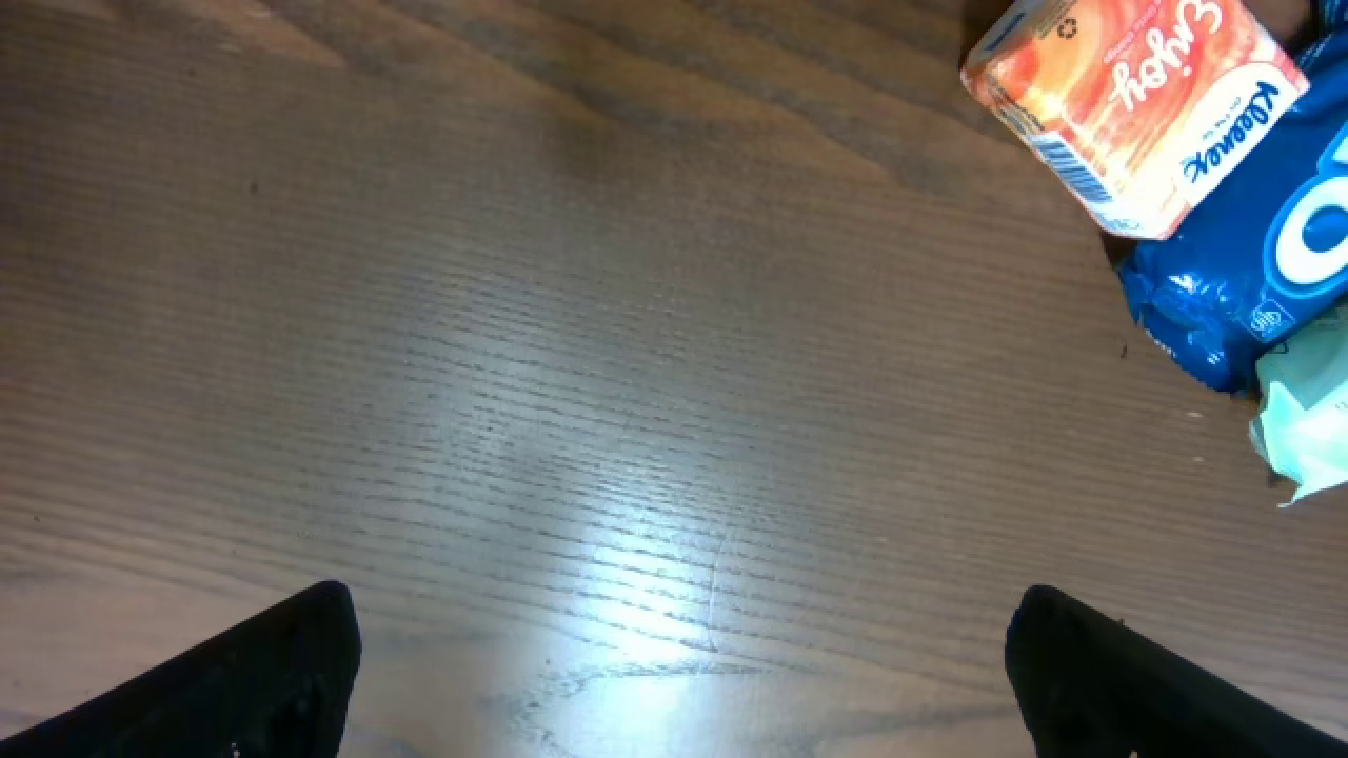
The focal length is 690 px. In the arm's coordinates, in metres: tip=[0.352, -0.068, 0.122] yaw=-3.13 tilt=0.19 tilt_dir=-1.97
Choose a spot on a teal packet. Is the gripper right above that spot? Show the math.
Teal packet: at (1298, 430)
Spot straight below the gripper: (645, 369)
Error right in the image ≈ 0.190 m
Error up in the image ≈ -0.009 m
Image right, in the arm's axes = (cos(yaw), sin(yaw)) = (cos(-3.13), sin(-3.13)) = (-1.000, -0.012)
Image up, in the arm's axes = (-sin(yaw), cos(yaw)) = (0.012, -1.000)
Move = error right × image right + error up × image up = 0.190 × (-1.000, -0.012) + (-0.009) × (0.012, -1.000) = (-0.190, 0.007) m
New position = tip + move = (0.352, -0.068) + (-0.190, 0.007) = (0.162, -0.061) m
Length of the move = √((-0.190)² + 0.007²) = 0.190 m
Lined up (within 0.02 m)? 0.190 ≥ 0.02, so no
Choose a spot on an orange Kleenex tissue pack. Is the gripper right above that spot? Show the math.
Orange Kleenex tissue pack: at (1140, 87)
Spot straight below the gripper: (645, 369)
Error right in the image ≈ 0.125 m
Error up in the image ≈ 0.084 m
Image right, in the arm's axes = (cos(yaw), sin(yaw)) = (cos(-3.13), sin(-3.13)) = (-1.000, -0.012)
Image up, in the arm's axes = (-sin(yaw), cos(yaw)) = (0.012, -1.000)
Move = error right × image right + error up × image up = 0.125 × (-1.000, -0.012) + 0.084 × (0.012, -1.000) = (-0.124, -0.086) m
New position = tip + move = (0.352, -0.068) + (-0.124, -0.086) = (0.228, -0.154) m
Length of the move = √((-0.124)² + (-0.086)²) = 0.151 m
Lined up (within 0.02 m)? 0.151 ≥ 0.02, so no
